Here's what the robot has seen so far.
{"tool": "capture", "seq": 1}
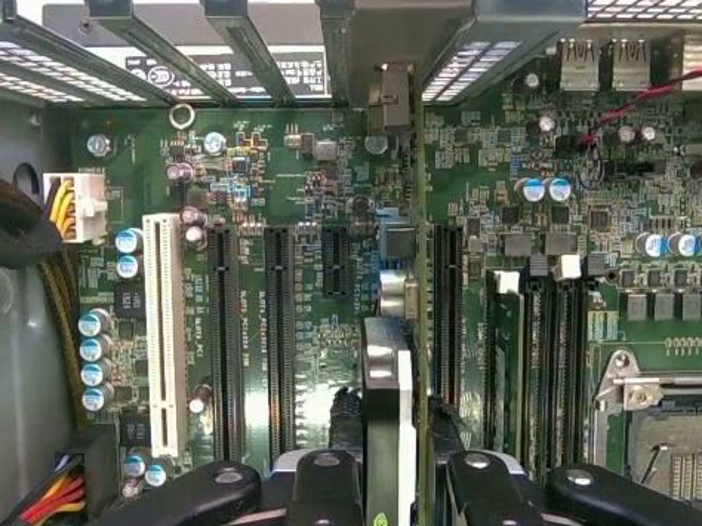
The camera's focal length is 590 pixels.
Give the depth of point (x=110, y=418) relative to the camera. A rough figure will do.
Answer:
22 centimetres.
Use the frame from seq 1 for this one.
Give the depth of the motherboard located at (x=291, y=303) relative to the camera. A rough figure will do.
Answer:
22 centimetres.
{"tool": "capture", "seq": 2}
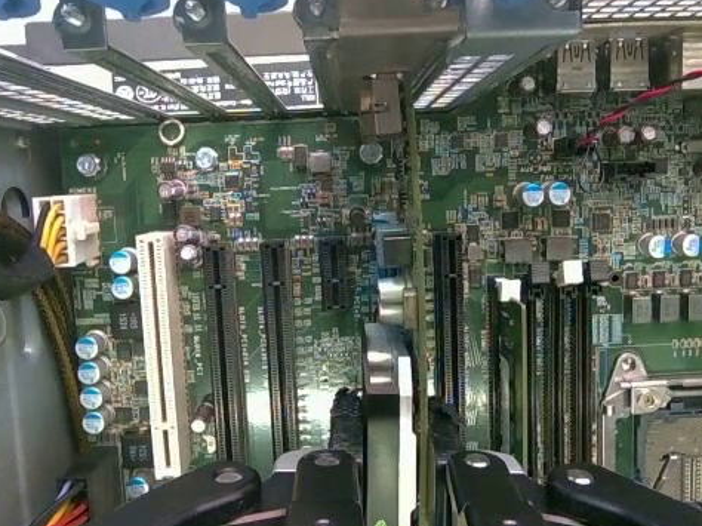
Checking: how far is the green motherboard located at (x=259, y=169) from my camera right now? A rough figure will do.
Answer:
21 centimetres.
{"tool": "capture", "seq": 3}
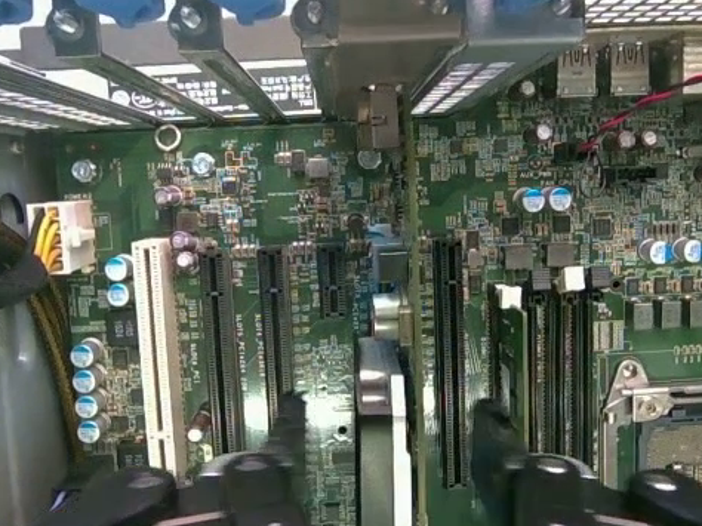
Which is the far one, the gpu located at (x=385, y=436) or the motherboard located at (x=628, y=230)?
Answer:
The motherboard.
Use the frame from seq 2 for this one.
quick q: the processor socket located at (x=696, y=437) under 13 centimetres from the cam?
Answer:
No.
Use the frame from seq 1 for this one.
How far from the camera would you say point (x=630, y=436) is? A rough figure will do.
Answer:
22 centimetres.
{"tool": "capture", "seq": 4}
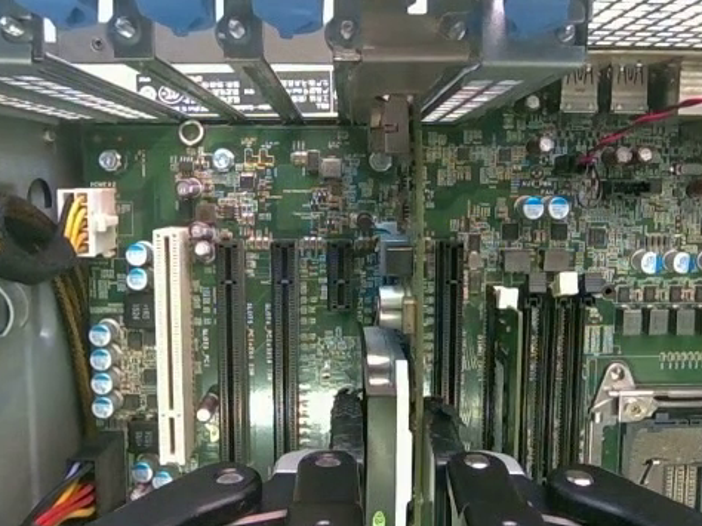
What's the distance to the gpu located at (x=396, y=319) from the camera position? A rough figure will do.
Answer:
16 centimetres.
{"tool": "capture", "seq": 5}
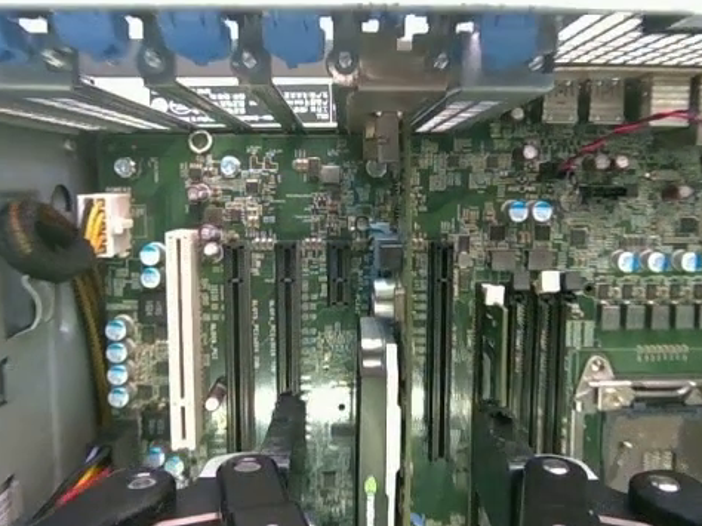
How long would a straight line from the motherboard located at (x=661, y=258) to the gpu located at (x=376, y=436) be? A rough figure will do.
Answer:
14 centimetres.
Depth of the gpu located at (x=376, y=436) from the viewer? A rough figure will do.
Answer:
16 centimetres.
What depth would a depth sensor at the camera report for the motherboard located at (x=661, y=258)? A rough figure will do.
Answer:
23 centimetres.
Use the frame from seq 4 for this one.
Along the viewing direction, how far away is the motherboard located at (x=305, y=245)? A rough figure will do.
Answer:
22 centimetres.
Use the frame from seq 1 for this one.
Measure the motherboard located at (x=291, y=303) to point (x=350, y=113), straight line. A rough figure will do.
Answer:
7 centimetres.
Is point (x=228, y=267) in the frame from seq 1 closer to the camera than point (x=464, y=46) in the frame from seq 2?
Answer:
No.
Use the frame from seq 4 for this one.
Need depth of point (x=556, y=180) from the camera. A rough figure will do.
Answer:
22 centimetres.
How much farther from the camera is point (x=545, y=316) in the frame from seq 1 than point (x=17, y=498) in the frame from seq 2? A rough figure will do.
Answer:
3 centimetres.
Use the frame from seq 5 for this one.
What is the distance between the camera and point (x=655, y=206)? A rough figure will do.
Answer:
24 centimetres.
